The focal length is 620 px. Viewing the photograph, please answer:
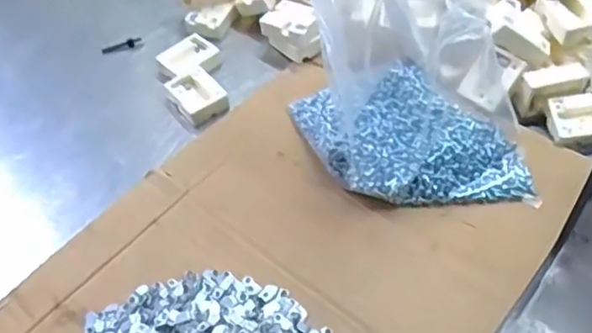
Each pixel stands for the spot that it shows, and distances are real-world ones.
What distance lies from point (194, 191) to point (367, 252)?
0.342 ft

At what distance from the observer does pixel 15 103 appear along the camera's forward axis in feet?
1.368

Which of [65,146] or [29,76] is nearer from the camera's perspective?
[65,146]

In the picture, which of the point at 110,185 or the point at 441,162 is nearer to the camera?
the point at 441,162

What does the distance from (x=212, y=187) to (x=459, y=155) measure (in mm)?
140

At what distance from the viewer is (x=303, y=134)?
367 millimetres

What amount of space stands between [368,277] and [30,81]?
27.7cm

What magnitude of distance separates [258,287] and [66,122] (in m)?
0.187

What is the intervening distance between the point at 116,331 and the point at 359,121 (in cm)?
16.7

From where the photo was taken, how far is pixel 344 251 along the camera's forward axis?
32.6 centimetres

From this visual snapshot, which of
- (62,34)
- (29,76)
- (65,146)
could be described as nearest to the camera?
(65,146)

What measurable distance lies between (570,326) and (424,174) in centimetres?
13.3

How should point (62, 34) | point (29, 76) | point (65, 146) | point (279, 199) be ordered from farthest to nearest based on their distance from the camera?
point (62, 34), point (29, 76), point (65, 146), point (279, 199)

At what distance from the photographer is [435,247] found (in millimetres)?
319

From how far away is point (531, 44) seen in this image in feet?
1.175

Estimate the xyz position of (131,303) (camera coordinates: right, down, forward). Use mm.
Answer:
(-81, 68, 305)

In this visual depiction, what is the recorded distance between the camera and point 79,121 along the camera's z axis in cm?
40.7

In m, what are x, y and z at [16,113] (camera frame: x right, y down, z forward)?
(-0.187, -0.035, 0.411)

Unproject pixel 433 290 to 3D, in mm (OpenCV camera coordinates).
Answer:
(68, 61, 304)

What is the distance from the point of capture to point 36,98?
0.419 m

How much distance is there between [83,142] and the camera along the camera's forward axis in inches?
15.49

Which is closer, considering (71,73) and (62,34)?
(71,73)

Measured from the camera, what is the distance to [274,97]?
397 millimetres
